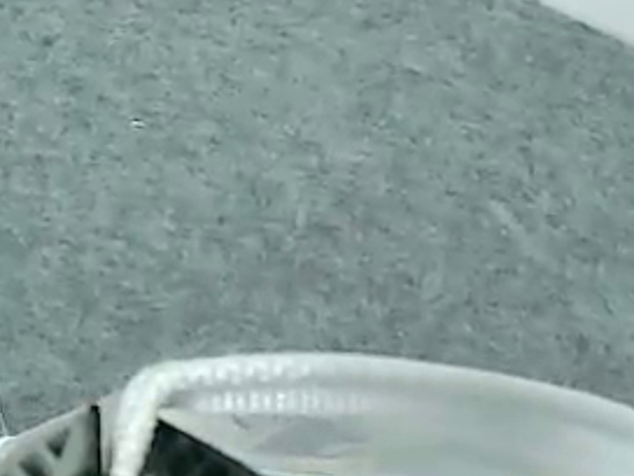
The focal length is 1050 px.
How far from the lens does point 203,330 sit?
0.334 m

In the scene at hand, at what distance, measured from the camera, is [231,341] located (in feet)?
1.100

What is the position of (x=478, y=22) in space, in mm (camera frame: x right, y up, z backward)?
(63, 85, -434)

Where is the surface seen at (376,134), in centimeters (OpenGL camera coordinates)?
(2.1, 3.7, -39.2)

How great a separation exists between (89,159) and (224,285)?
0.210 feet

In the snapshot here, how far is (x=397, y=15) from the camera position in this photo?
424 millimetres

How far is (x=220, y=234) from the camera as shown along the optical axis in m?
0.353

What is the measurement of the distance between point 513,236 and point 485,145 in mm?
39

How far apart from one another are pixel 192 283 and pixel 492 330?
0.339ft

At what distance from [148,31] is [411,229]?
0.120 metres

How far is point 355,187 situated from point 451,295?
0.051 meters

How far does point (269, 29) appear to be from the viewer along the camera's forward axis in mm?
404

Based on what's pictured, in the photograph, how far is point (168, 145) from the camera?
0.366 m

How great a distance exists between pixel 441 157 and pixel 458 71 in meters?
0.043

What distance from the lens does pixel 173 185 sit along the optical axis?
1.176 feet

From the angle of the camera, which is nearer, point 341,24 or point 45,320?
point 45,320

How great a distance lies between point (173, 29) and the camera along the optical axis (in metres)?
0.392

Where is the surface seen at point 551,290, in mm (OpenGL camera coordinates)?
(81, -19, -376)

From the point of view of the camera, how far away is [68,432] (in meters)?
0.134
